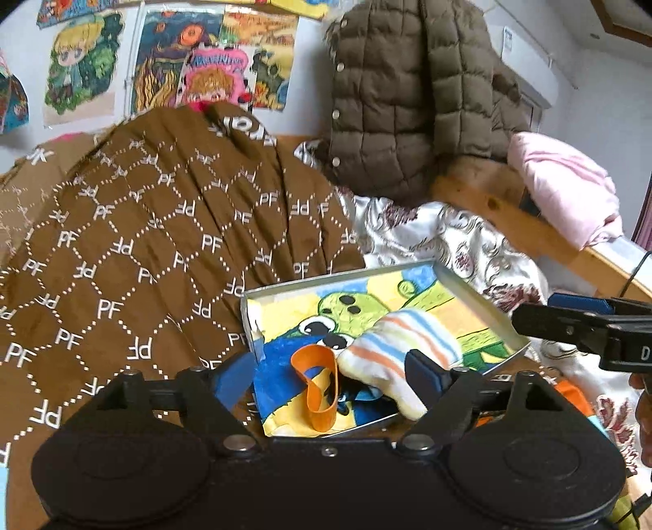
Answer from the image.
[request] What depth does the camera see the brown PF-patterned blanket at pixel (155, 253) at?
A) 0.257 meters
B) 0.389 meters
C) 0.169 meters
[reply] B
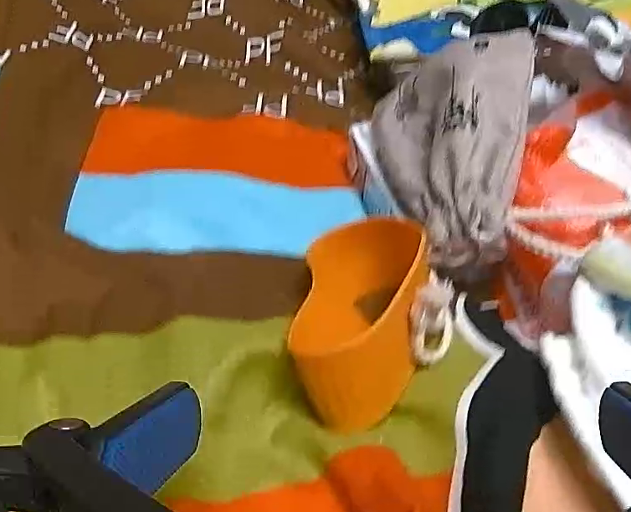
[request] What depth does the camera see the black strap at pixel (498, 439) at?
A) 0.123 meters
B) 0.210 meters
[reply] B
